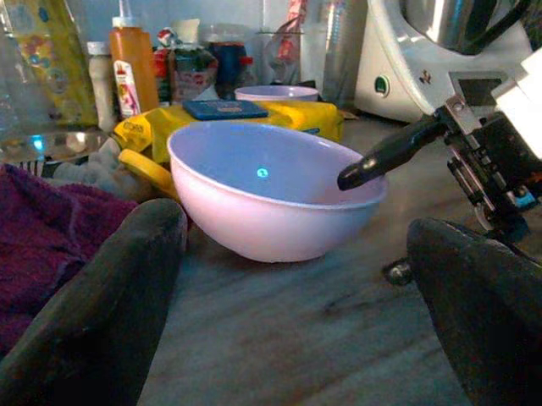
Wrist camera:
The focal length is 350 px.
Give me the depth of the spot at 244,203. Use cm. 16.9 cm
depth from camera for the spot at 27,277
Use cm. 17.1 cm
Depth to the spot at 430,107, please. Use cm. 52.1 cm
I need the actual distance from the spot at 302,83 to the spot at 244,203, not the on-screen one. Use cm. 52.5 cm
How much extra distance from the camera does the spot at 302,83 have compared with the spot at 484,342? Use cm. 57.0 cm
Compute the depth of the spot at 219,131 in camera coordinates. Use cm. 26.3 cm
